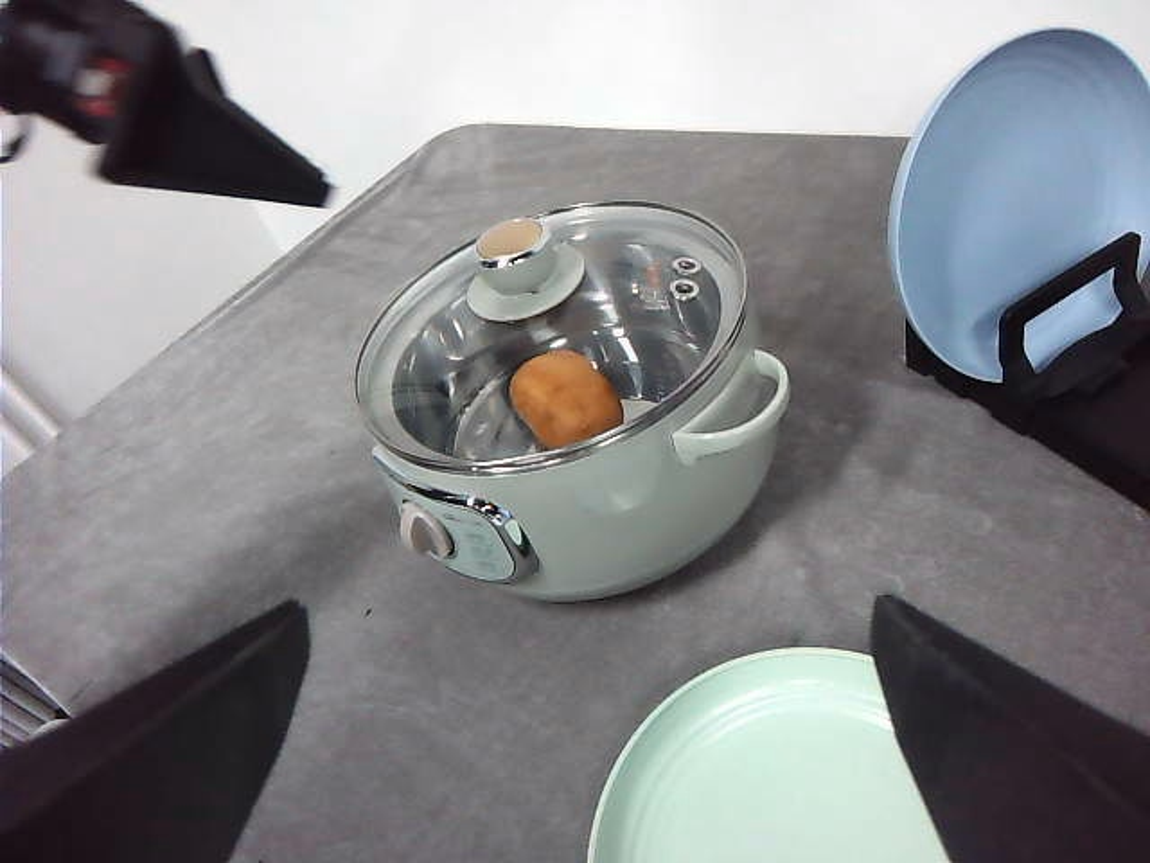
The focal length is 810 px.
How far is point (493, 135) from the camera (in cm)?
104.8
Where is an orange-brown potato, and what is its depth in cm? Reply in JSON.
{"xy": [561, 396], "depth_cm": 49.0}
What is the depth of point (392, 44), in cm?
107.6
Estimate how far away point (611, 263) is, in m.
0.54
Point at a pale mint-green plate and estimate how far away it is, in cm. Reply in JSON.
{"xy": [768, 763], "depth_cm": 39.3}
